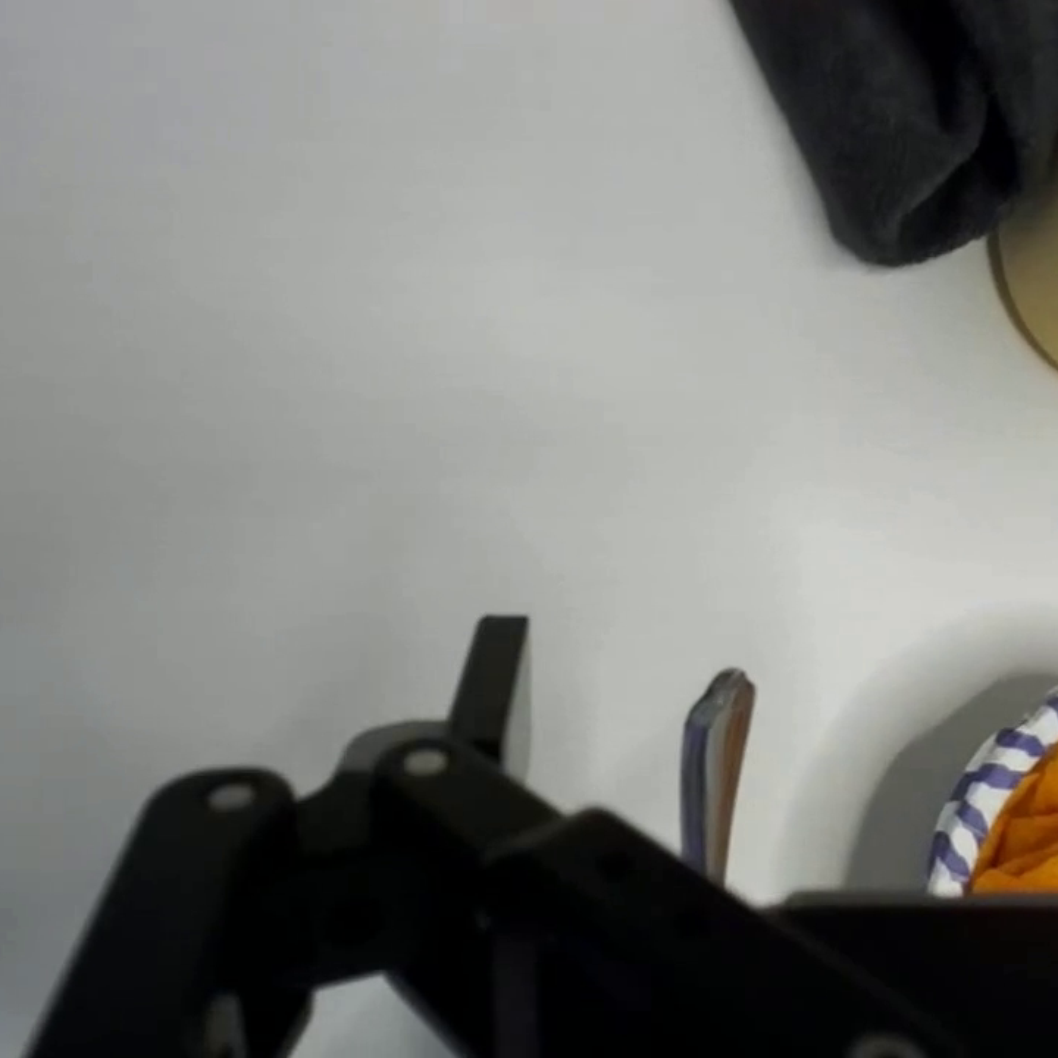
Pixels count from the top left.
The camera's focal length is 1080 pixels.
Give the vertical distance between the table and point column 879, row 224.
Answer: 0.022 metres.
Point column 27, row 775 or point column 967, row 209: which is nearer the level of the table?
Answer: Point column 27, row 775.
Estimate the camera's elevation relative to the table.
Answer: 0.254 metres.
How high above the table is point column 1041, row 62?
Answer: 0.040 metres.
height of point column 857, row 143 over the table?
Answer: 0.021 metres.
